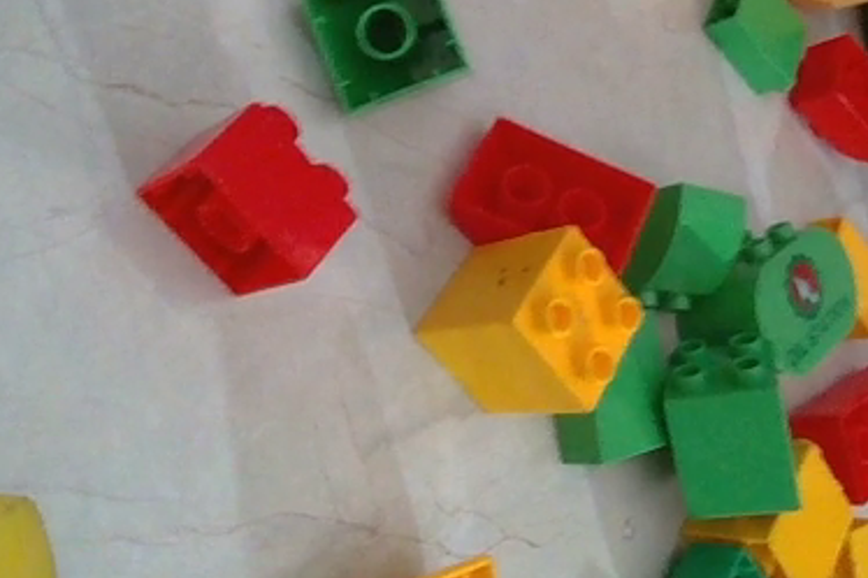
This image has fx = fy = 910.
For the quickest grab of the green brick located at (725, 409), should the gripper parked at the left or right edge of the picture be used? right
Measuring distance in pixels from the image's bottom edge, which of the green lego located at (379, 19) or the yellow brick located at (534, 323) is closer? the yellow brick
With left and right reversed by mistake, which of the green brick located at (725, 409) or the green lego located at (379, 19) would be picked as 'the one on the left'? the green brick
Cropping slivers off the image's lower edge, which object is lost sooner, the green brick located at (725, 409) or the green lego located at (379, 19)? the green brick
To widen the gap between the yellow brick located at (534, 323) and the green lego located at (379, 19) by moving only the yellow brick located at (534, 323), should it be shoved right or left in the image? right
